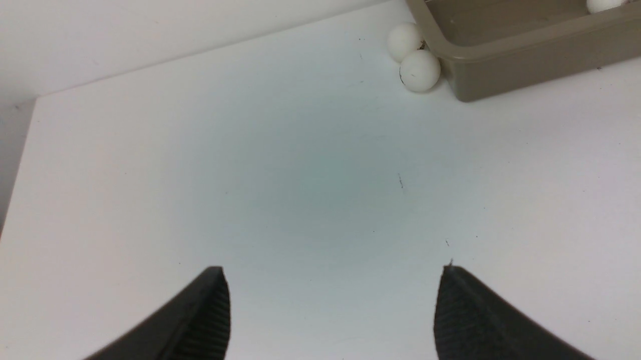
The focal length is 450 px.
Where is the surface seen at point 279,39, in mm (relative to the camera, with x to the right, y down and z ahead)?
(-52, -176, 544)

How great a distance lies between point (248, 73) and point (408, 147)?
214 mm

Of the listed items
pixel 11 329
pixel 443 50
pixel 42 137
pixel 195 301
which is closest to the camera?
pixel 195 301

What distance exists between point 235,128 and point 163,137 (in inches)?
3.16

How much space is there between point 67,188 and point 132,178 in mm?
70

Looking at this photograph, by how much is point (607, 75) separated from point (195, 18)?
0.435 m

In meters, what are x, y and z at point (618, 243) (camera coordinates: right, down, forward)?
(0.223, 0.044, 0.342)

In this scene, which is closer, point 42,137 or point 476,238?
point 476,238

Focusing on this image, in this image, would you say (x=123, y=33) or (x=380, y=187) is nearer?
(x=380, y=187)

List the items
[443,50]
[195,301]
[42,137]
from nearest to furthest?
[195,301] < [443,50] < [42,137]

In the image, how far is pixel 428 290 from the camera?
13.64 inches

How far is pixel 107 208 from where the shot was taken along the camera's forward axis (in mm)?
443

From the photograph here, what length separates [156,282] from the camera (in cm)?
39.0

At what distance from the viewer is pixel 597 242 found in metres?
0.345

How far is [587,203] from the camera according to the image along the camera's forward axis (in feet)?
1.194

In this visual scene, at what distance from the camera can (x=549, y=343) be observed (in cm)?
7.9

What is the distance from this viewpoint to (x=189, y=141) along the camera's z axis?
475 mm

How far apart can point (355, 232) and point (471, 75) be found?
6.55 inches

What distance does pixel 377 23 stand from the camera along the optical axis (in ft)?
1.739

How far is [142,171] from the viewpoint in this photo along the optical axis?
0.463m

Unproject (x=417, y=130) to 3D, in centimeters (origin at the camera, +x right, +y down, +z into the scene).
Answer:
(9.1, -5.3, 43.3)

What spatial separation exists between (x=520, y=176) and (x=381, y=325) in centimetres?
17.5

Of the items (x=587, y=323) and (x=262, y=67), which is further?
(x=262, y=67)
